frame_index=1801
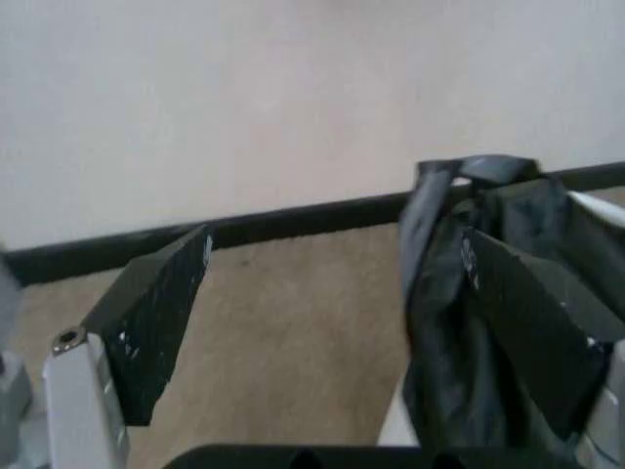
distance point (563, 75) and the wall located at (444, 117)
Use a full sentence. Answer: distance from point (563, 75) to the wall located at (444, 117) is roughly 19.9 centimetres
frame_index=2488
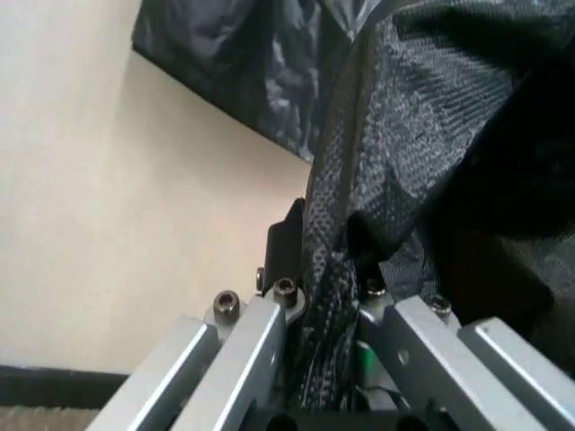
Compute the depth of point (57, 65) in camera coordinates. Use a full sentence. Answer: Point (57, 65) appears at a camera distance of 27.1 centimetres.
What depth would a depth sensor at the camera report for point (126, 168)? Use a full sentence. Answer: Point (126, 168) lies at roughly 33.3 centimetres from the camera.
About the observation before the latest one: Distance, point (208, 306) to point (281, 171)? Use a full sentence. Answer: As the crow flies, point (208, 306) to point (281, 171) is 19.4 centimetres.
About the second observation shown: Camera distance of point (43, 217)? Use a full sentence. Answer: The range from the camera to point (43, 217) is 31.7 centimetres.
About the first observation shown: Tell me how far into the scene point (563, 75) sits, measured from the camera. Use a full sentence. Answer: The scene depth at point (563, 75) is 50.6 centimetres.
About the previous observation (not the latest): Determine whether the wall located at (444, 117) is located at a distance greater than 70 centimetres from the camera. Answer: No
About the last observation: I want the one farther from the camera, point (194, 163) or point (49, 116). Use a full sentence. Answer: Seen from the camera, of point (194, 163) and point (49, 116) the further one is point (194, 163).
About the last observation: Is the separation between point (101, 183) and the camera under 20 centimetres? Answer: No
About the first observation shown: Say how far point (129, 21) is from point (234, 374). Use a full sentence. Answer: The 3D distance between point (129, 21) and point (234, 374) comes to 34.9 centimetres.
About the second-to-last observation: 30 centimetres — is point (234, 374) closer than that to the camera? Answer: No
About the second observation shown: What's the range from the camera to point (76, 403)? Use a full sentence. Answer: The distance between the camera and point (76, 403) comes out to 42.7 centimetres.
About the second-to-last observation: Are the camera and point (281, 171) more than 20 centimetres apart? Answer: Yes
